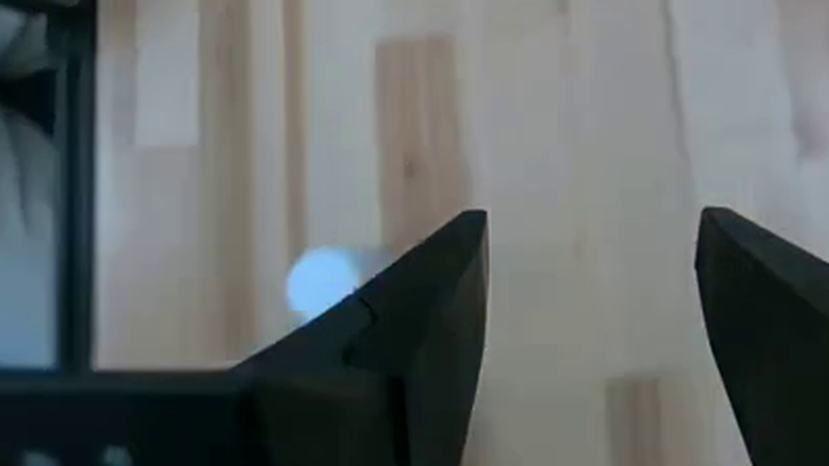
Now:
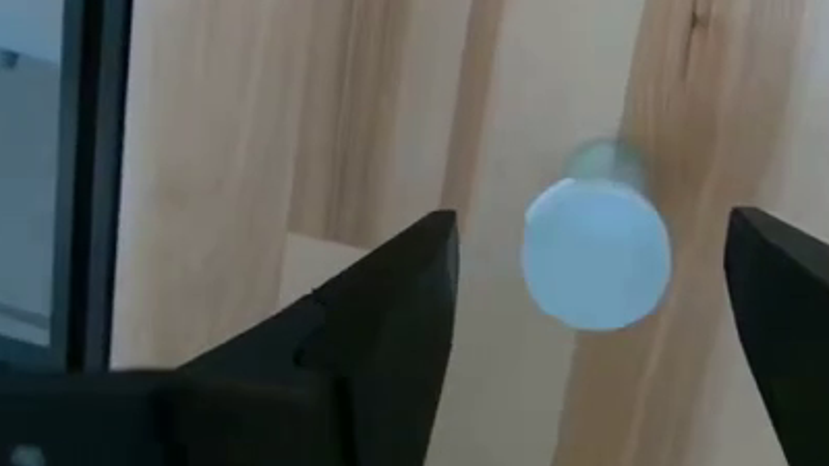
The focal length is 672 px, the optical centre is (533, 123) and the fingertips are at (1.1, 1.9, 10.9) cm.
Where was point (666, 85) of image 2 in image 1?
[400, 211]
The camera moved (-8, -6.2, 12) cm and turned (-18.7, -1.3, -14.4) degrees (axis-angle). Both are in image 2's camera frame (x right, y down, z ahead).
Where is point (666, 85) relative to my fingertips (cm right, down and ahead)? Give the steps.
Match in image 1: (400, 211)
Lens distortion: small
Without the rotation = (400, 211) rotated by (18.7, 1.3, 14.4) degrees = (423, -43)
Parallax in x = 423 - 666 = -243 px
Pixels from centre = 423 - 533 = -110 px
Depth = (focal length * move right - pixels from centre * move ahead) / parallax = (672 * (-8) - (-110) * 12) / (-243) = (-5376 - (-1320)) / (-243) = -4056 / (-243) = 16.7 cm
Right of the camera = (x - centre x) * depth / focal length = (666 - 533) * 16.7 / 672 = 3.3 cm
Down from the camera = (y - centre y) * depth / focal length = (85 - 123) * 16.7 / 672 = -0.9 cm
From the fingertips = (right, down, depth) - fingertips = (3.3, -0.9, 16.7) - (1.1, 1.9, 10.9) = (2.2, -2.8, 5.8) cm
Between the fingers? no
